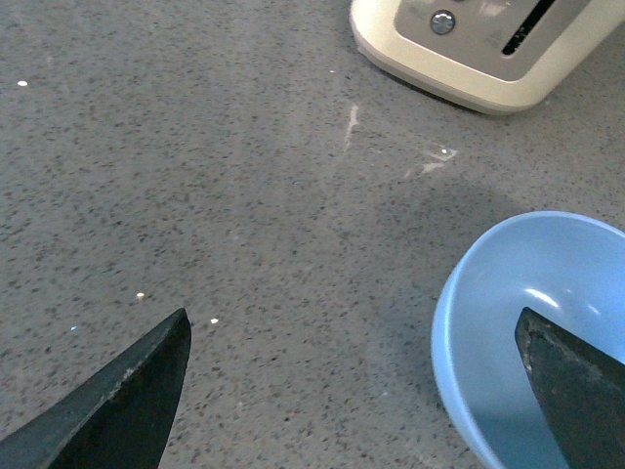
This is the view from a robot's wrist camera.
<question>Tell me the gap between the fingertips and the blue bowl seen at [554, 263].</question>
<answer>16.9 cm</answer>
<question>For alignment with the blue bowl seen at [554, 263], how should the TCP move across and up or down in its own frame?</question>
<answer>right 12.6 cm, down 4.9 cm</answer>
